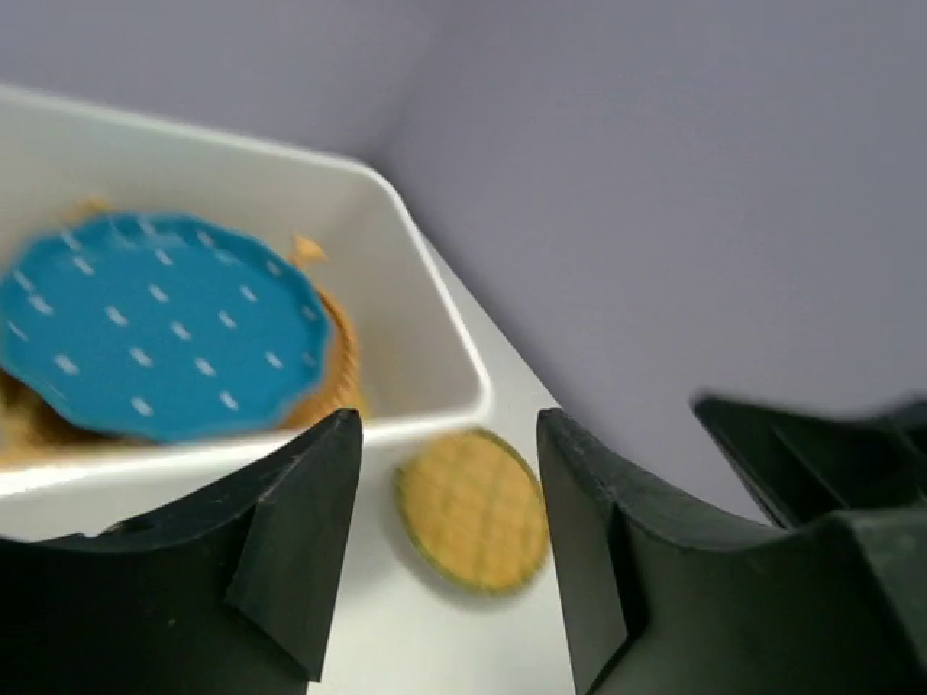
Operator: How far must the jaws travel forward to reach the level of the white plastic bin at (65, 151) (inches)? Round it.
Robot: 11 inches
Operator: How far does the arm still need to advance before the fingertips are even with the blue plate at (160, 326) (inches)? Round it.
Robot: 6 inches
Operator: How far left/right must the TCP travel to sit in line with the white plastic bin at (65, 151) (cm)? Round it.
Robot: 27 centimetres to the left
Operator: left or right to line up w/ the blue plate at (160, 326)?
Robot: Left
